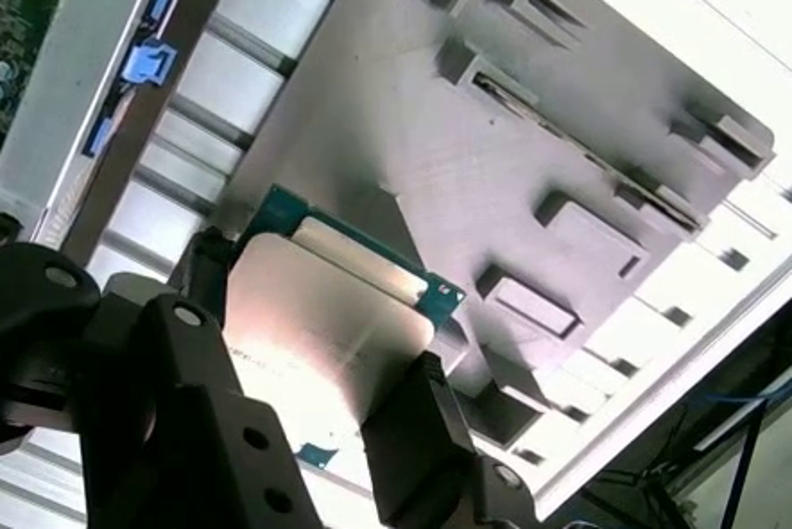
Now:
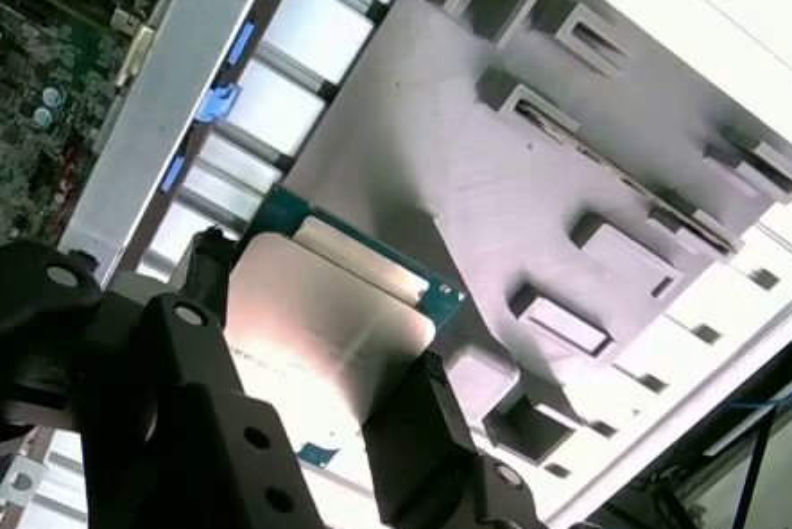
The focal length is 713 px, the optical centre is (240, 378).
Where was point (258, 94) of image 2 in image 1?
[216, 69]
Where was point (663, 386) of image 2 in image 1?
[635, 370]
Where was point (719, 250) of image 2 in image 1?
[684, 227]
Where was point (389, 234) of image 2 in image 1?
[351, 213]
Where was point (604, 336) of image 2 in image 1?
[573, 317]
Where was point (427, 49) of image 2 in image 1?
[384, 21]
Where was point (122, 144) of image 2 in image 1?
[38, 99]
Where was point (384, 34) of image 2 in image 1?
[341, 7]
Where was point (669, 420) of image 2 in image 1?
[642, 405]
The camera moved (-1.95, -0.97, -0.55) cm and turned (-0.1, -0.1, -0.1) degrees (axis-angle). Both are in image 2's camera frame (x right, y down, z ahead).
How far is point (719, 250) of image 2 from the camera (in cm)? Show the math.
In image 1: (684, 227)
Lens distortion: small
Without the rotation = (684, 227) rotated by (0.1, 0.1, 0.1) degrees = (686, 226)
Parallax in x = 686 - 719 = -33 px
Pixels from centre = 686 - 240 = 446 px
Depth = (focal length * move right - pixels from centre * move ahead) / parallax = (713 * (-1.95) - 446 * (-0.55)) / (-33) = (-1390.35 - (-245.3)) / (-33) = -1145.05 / (-33) = 34.7 cm
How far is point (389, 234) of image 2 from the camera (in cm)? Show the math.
In image 1: (351, 213)
Lens distortion: small
Without the rotation = (351, 213) rotated by (0.1, 0.1, 0.1) degrees = (353, 212)
Parallax in x = 353 - 389 = -36 px
Pixels from centre = 353 - 240 = 113 px
Depth = (focal length * move right - pixels from centre * move ahead) / parallax = (713 * (-1.95) - 113 * (-0.55)) / (-36) = (-1390.35 - (-62.15)) / (-36) = -1328.2 / (-36) = 36.9 cm
